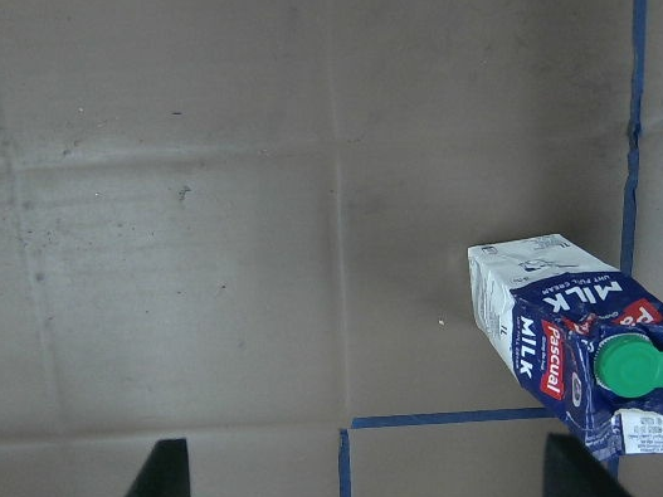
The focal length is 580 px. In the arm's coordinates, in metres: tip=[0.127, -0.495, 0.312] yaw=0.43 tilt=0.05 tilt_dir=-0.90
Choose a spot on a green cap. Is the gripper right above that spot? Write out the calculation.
Green cap: pixel (628, 365)
Spot straight below the gripper: (333, 256)
Gap right in the image ≈ 0.141 m
Gap up in the image ≈ -0.026 m
Image right, in the arm's axes = (cos(yaw), sin(yaw)) = (cos(0.43), sin(0.43)) = (0.909, 0.417)
Image up, in the arm's axes = (-sin(yaw), cos(yaw)) = (-0.417, 0.909)
Move = gap right × image right + gap up × image up = 0.141 × (0.909, 0.417) + (-0.026) × (-0.417, 0.909) = (0.139, 0.035) m
Goal = tip + move = (0.127, -0.495) + (0.139, 0.035) = (0.266, -0.460) m
Distance to move = √(0.139² + 0.035²) = 0.143 m
Lined up (within 0.02 m)? 0.143 ≥ 0.02, so no
